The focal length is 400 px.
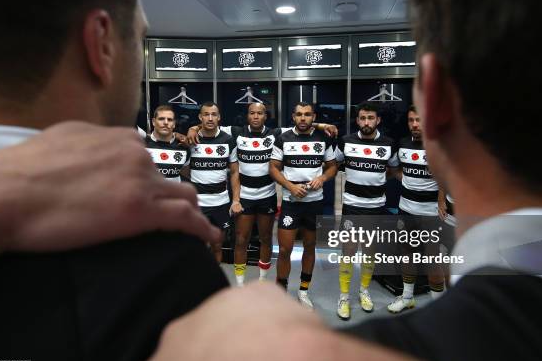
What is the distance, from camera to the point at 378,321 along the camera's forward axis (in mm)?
363

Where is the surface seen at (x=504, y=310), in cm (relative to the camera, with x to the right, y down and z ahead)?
(19, 10, 32)

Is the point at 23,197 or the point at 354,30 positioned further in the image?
the point at 354,30

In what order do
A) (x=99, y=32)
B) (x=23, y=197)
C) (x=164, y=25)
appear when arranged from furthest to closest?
(x=164, y=25)
(x=99, y=32)
(x=23, y=197)

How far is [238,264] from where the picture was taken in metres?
3.96

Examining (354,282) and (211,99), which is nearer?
(354,282)

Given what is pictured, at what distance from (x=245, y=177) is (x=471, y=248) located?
3586 millimetres

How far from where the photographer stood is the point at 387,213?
405cm

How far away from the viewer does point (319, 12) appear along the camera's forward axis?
177 inches

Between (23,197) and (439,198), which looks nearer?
(23,197)

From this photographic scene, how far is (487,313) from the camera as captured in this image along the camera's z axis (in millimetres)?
325

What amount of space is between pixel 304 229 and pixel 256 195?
1.91 ft

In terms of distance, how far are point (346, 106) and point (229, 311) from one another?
5.50 metres

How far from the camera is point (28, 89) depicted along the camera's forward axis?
49cm

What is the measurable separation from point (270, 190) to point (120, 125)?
3382 mm

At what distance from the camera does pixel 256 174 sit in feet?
13.0

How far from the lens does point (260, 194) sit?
3937 mm

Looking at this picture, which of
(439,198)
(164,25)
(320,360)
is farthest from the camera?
(164,25)

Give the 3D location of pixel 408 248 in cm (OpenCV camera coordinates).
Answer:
(138, 69, 407)

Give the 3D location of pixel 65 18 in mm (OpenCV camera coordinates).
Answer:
(-264, -208, 504)

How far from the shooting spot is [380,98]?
18.2 feet

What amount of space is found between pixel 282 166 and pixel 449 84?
3.49 metres

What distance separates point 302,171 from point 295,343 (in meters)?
3.53
